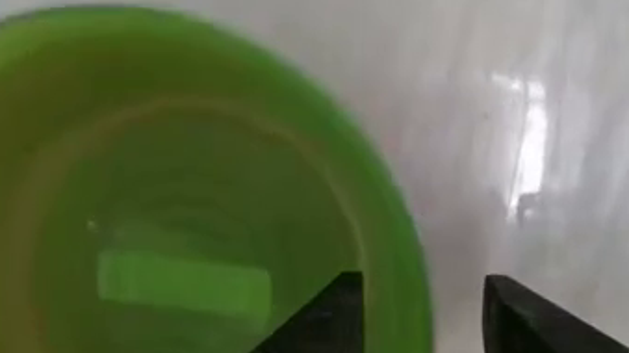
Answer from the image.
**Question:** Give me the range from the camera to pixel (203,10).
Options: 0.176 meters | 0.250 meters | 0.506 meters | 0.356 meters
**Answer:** 0.176 meters

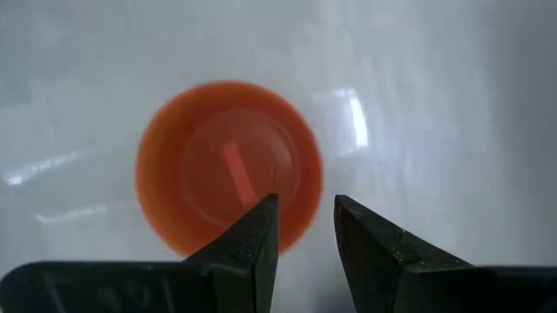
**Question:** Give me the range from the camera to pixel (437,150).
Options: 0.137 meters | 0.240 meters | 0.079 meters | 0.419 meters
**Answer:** 0.240 meters

